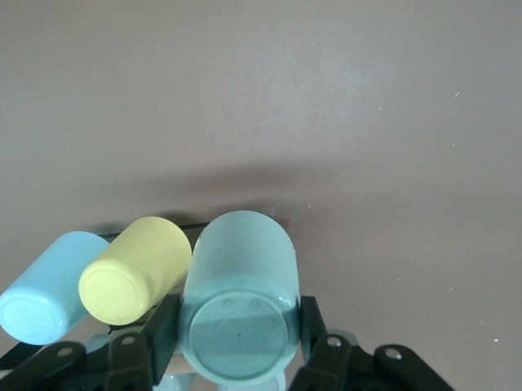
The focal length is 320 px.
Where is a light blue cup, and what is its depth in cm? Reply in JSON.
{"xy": [47, 286], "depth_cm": 25.0}
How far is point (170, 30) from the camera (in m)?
0.345
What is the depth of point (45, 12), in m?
0.345
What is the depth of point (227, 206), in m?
0.385
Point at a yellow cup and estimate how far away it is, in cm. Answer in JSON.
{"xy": [134, 270], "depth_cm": 23.9}
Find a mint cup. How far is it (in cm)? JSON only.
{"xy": [238, 297], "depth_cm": 13.5}
